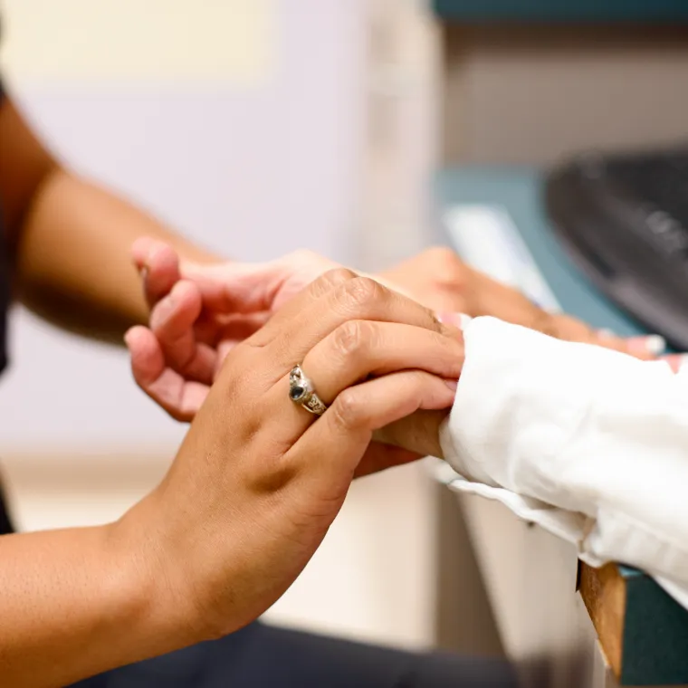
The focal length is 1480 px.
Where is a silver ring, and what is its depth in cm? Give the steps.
Position in the image: (304, 392)
Endpoints: (291, 368), (320, 415)
Size in pixels = sqrt((320 - 291)^2 + (415 - 368)^2) = 55 px
Actual size ≈ 1.8 cm
Depth = focal length * actual size / size in pixels = 1480 * 1.8 / 55 = 48.4 cm
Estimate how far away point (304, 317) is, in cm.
51.2
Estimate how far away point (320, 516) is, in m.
0.502
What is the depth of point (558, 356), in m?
0.485
